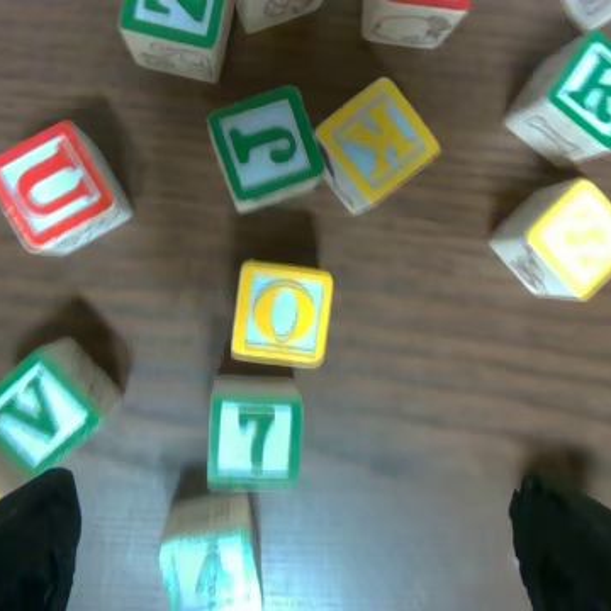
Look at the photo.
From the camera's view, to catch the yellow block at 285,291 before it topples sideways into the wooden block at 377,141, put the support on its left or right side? right
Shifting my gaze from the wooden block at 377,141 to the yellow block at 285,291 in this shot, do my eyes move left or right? left
